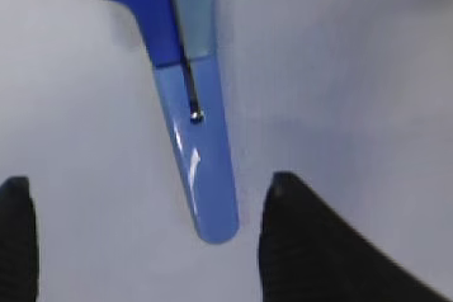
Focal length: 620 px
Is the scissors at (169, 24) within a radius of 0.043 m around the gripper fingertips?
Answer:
No
